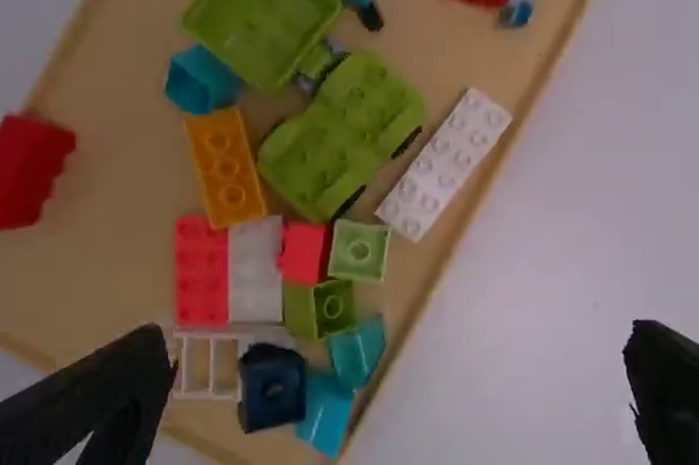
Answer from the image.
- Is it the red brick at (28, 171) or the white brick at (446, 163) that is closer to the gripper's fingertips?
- The white brick.
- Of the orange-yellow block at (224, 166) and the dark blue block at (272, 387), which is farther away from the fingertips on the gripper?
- The orange-yellow block.
